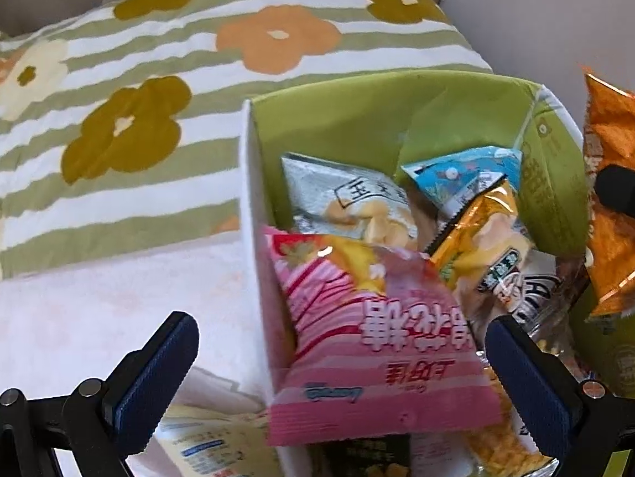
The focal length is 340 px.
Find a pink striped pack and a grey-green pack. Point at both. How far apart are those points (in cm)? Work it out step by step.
Pink striped pack: pixel (370, 339), depth ≈ 14.3 cm
Grey-green pack: pixel (348, 201), depth ≈ 23.4 cm
Gap across the image ≈ 6.6 cm
Depth gap = 23.4 - 14.3 = 9.1 cm
Straight-line distance = √(gap across the image² + depth gap²) = √(6.6² + 9.1²) = 11.2 cm
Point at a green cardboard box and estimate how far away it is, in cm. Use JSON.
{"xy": [337, 112], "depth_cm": 23.7}
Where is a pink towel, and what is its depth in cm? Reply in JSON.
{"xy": [94, 312], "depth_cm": 24.4}
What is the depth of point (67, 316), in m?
0.235
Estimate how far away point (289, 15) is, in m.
0.776
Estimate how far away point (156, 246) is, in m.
0.465
